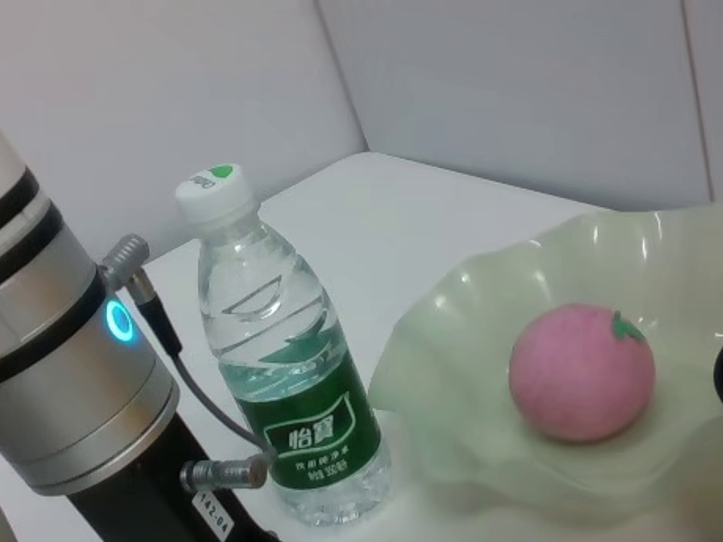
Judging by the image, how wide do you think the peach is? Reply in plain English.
The peach is roughly 63 millimetres across.
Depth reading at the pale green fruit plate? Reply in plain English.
The distance between the lens and the pale green fruit plate is 469 millimetres.
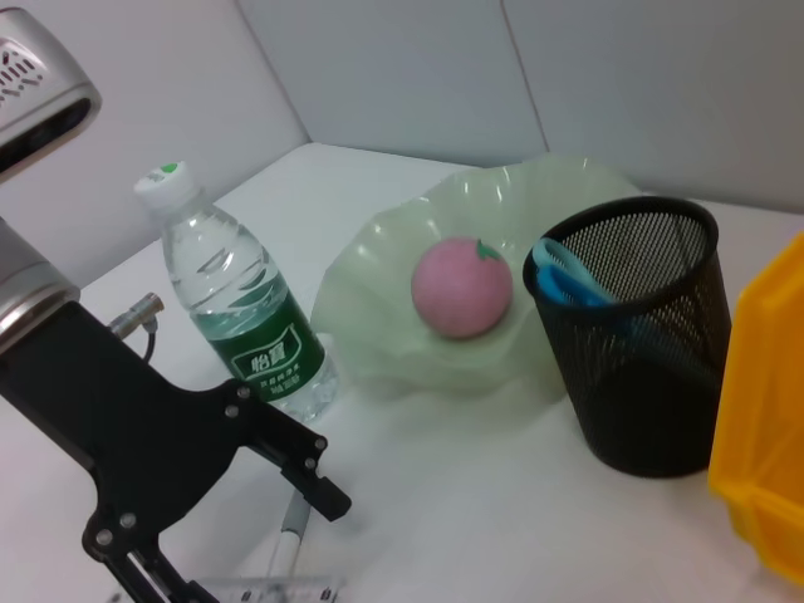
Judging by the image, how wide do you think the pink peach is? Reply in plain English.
The pink peach is roughly 63 millimetres across.
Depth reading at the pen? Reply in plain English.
The distance between the lens and the pen is 398 millimetres.
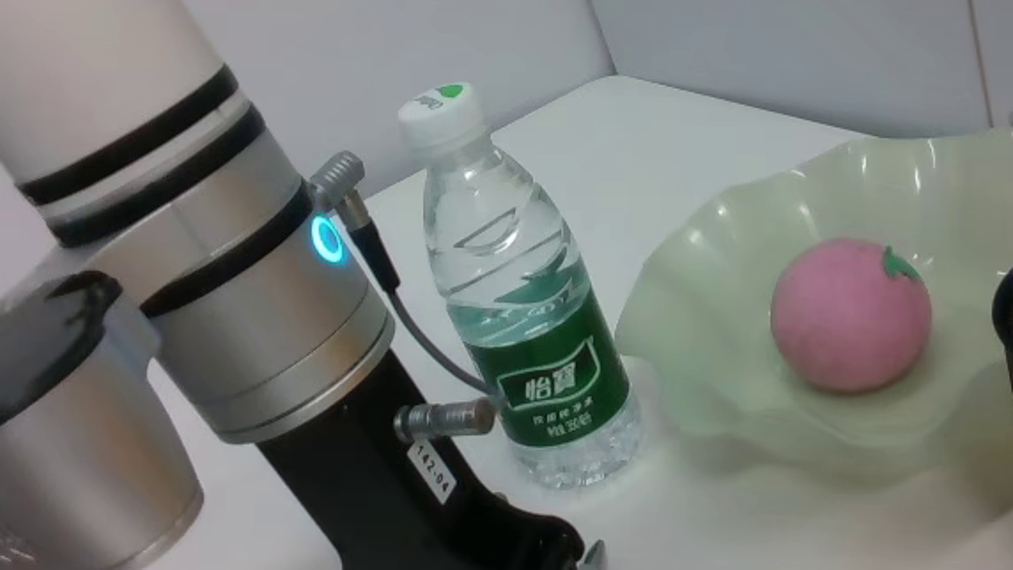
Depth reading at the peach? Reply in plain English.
The distance between the lens and the peach is 424 millimetres.
